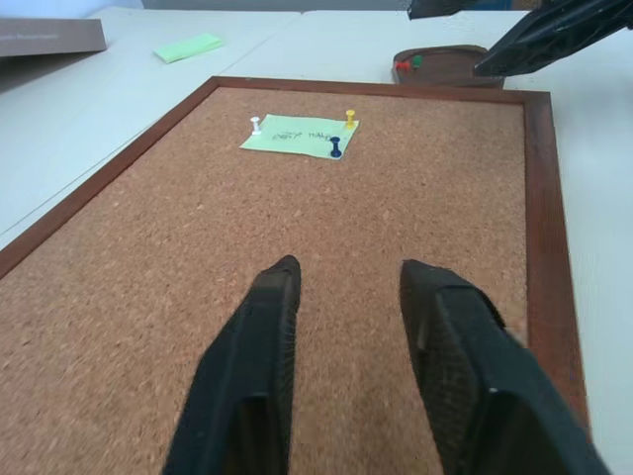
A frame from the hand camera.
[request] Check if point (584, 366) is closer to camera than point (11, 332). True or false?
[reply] true
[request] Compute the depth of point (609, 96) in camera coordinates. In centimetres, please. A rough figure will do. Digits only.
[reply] 30
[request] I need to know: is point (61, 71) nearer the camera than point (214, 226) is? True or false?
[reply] false
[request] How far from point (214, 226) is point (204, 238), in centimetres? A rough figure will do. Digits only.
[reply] 1
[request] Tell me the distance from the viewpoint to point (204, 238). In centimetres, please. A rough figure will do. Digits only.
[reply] 21
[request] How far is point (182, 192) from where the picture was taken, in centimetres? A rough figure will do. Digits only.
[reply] 25
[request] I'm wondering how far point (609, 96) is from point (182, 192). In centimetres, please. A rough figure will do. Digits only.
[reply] 33
